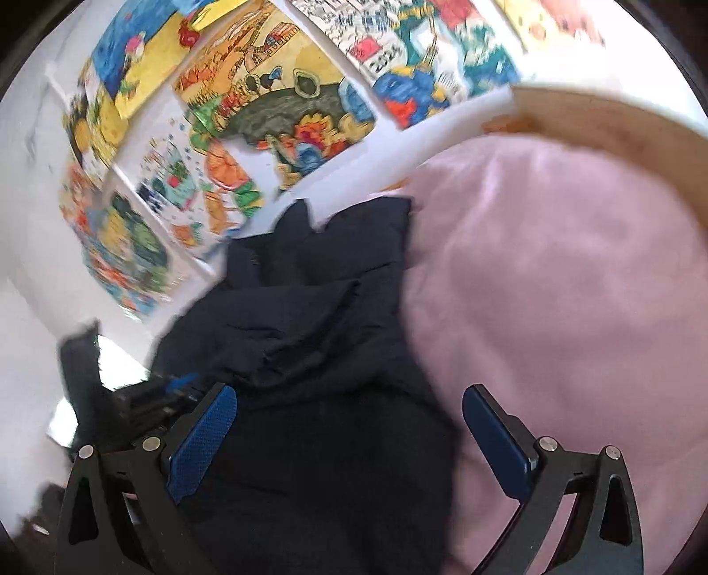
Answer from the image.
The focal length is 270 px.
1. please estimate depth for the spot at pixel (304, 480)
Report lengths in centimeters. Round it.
18
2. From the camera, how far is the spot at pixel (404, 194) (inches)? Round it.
13
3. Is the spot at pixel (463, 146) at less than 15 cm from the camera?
No
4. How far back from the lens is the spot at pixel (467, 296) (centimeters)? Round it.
18
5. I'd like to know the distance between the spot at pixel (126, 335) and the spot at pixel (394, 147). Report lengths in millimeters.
1301
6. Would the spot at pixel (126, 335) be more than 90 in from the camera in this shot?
No
